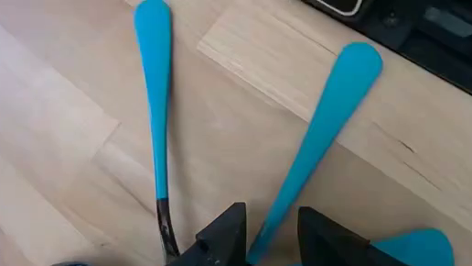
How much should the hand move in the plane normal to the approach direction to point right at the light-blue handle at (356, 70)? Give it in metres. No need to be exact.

right: 0.03 metres, up: 0.05 metres

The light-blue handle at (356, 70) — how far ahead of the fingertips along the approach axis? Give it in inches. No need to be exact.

roughly 1 inch

